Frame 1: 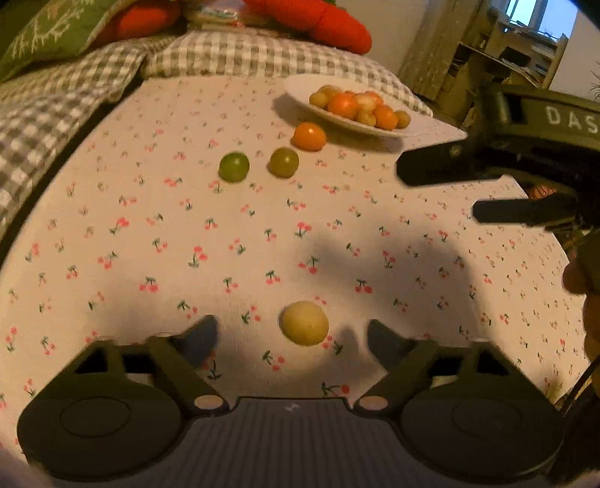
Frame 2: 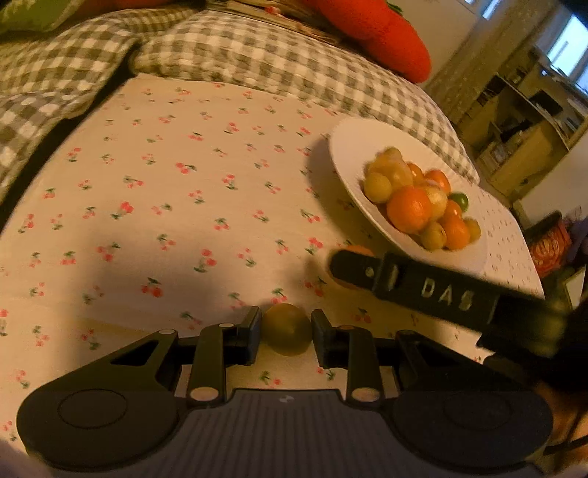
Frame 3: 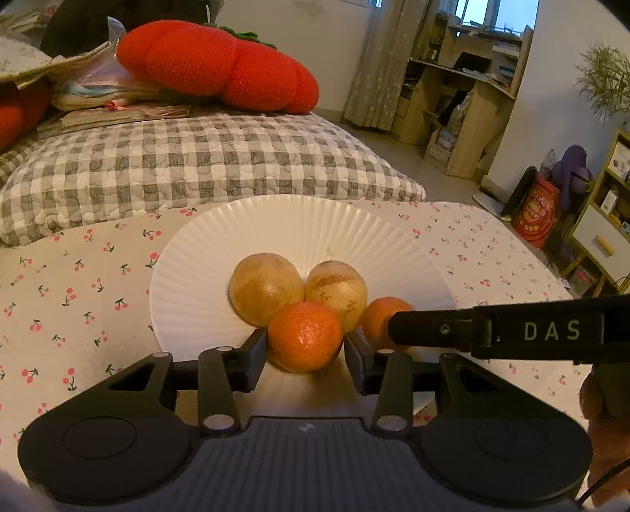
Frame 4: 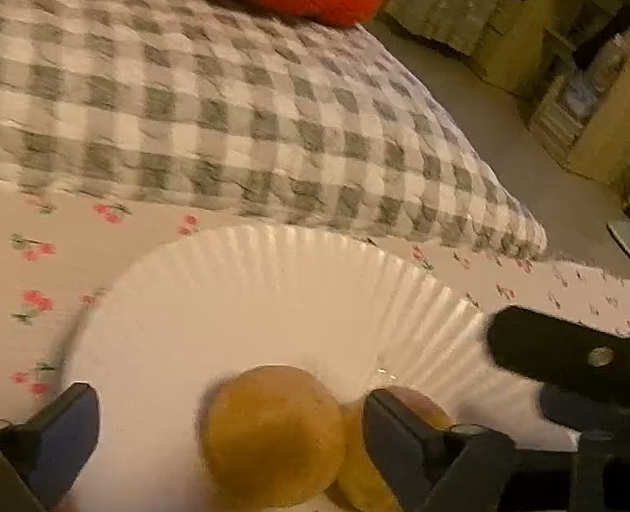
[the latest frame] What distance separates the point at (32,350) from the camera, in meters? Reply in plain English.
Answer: Approximately 0.216 metres.
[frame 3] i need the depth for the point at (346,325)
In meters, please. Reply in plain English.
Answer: 0.173 metres or so.
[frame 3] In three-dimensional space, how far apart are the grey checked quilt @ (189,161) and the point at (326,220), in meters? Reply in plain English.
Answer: Best guess: 0.156 metres.
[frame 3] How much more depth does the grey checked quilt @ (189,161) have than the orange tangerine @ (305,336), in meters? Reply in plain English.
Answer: By about 0.135 metres.
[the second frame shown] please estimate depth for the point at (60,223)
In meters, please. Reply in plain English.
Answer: It's roughly 0.149 metres from the lens.
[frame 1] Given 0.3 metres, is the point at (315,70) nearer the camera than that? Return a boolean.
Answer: False
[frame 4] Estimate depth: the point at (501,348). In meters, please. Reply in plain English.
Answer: 0.160 metres or so.
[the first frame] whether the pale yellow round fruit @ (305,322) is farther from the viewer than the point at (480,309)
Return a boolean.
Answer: False
